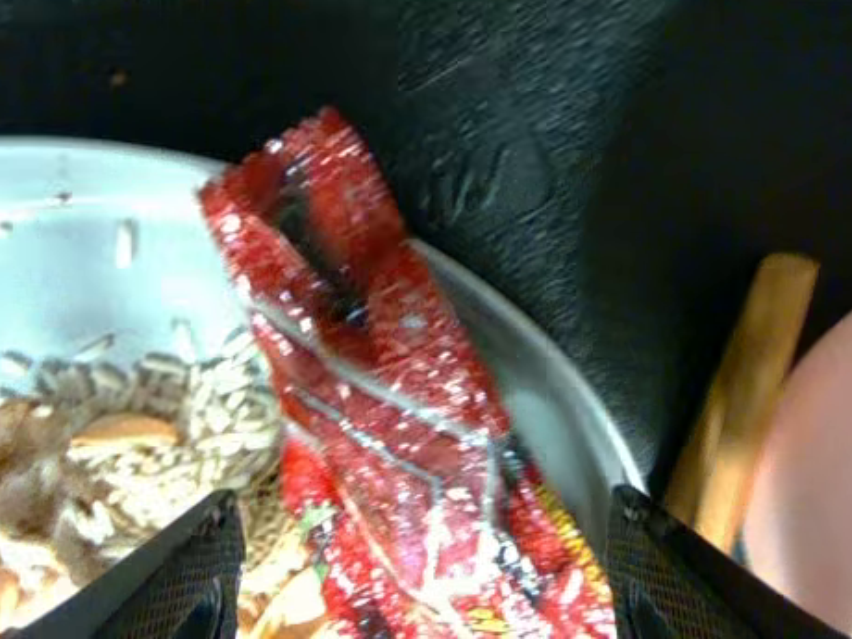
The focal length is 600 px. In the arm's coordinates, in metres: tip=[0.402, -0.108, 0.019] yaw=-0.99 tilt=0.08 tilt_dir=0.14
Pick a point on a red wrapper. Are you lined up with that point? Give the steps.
Red wrapper: at (373, 417)
Spot straight below the gripper: (423, 519)
Gap right in the image ≈ -0.007 m
Gap up in the image ≈ 0.022 m
Image right, in the arm's axes = (cos(yaw), sin(yaw)) = (cos(-0.99), sin(-0.99)) = (0.549, -0.836)
Image up, in the arm's axes = (-sin(yaw), cos(yaw)) = (0.836, 0.549)
Move = gap right × image right + gap up × image up = -0.007 × (0.549, -0.836) + 0.022 × (0.836, 0.549) = (0.015, 0.018) m
Goal = tip + move = (0.402, -0.108) + (0.015, 0.018) = (0.417, -0.090) m
Distance to move = √(0.015² + 0.018²) = 0.023 m
Lined up (within 0.02 m)? 0.023 ≥ 0.02, so no
